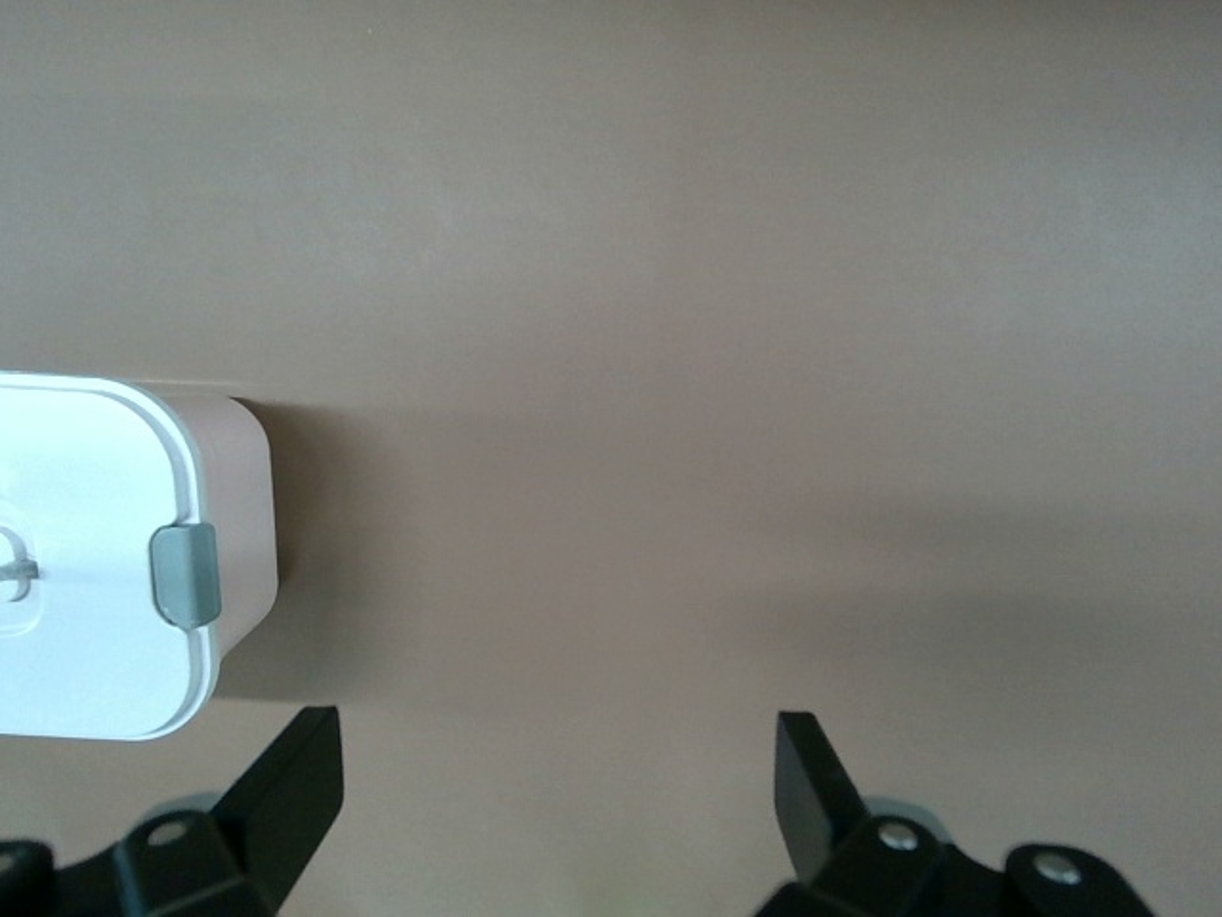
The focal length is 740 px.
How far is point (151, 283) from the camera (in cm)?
57.2
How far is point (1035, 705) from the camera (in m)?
0.585
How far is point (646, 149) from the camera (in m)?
0.533
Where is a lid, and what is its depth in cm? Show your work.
Location: (107, 543)
Opposite edges: (109, 381), (109, 738)
Span in pixels = 738 - 381 = 357 px
Real span ≈ 22.9 cm
Distance from the camera = focal length * real span / span in pixels = 740 * 22.9 / 357 = 47.5 cm
